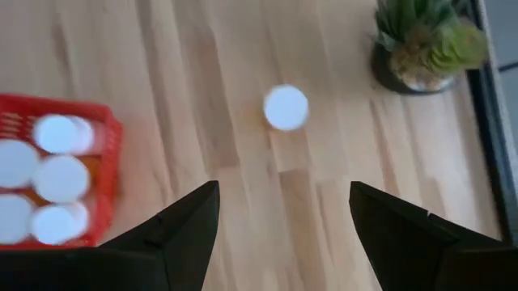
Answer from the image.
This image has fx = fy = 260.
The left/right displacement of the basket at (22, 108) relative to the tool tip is 26.3 cm to the left.
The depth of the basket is 27.1 cm.
